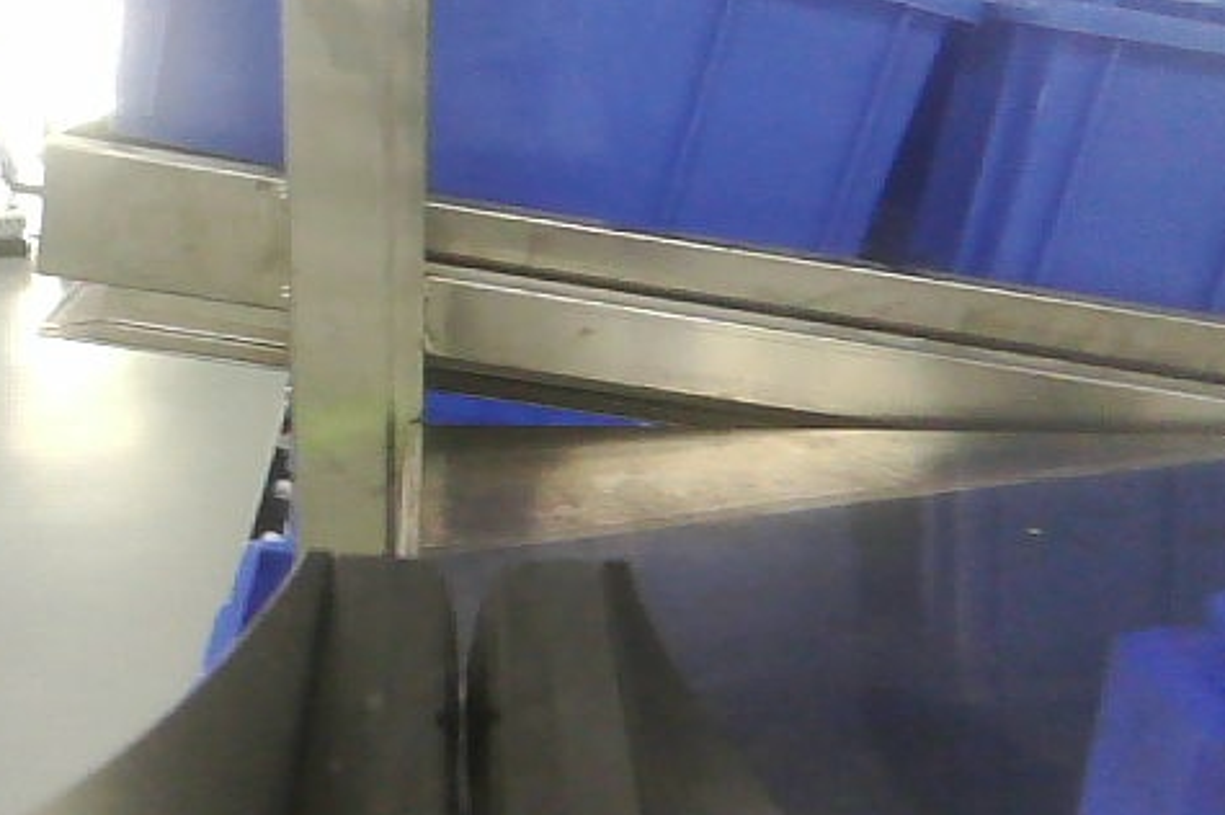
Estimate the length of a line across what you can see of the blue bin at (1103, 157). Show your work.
Real size ≈ 14.6 cm
Endpoints: (1082, 290), (1127, 10)
Apparent size = √((1127 - 1082)² + (290 - 10)²) = 284 px
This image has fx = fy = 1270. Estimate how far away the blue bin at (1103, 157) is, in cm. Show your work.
Depth = focal length × real size / apparent size = 1270 × 14.6 / 284 = 65.3 cm
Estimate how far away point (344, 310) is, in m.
0.587
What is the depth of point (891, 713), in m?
0.391
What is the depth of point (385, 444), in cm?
61.0
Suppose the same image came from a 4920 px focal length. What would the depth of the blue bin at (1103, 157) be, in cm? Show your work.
Depth = focal length × real size / apparent size = 4920 × 14.6 / 284 = 252.9 cm
